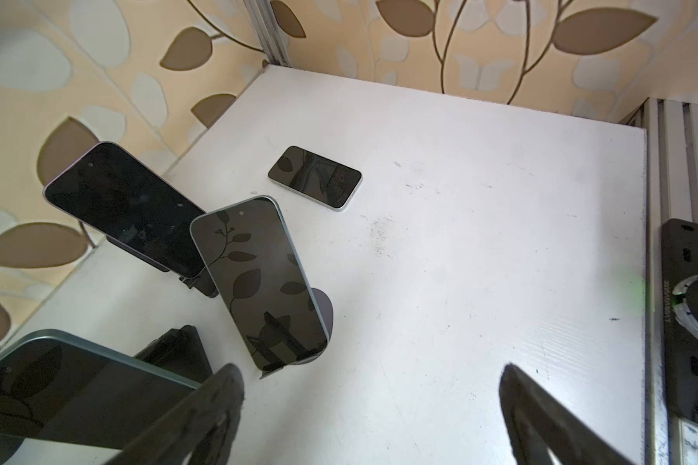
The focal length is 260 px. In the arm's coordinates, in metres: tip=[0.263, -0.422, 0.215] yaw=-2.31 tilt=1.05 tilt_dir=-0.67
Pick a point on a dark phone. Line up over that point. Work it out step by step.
Dark phone: pixel (109, 191)
Spot straight below the gripper: (396, 401)
Offset right in the image ~ -0.259 m
Offset up in the image ~ 0.163 m
Image right, in the arm's axes = (cos(yaw), sin(yaw)) = (cos(-2.31), sin(-2.31)) = (-0.674, -0.739)
Image up, in the arm's axes = (-sin(yaw), cos(yaw)) = (0.739, -0.674)
Move = offset right * image right + offset up * image up = -0.259 * (-0.674, -0.739) + 0.163 * (0.739, -0.674) = (0.295, 0.082) m
Target = tip + move = (0.263, -0.422) + (0.295, 0.082) = (0.558, -0.340) m
Distance to move = sqrt(0.295**2 + 0.082**2) = 0.306 m
Lined up before moving (within 0.02 m)? 0.306 >= 0.02, so no
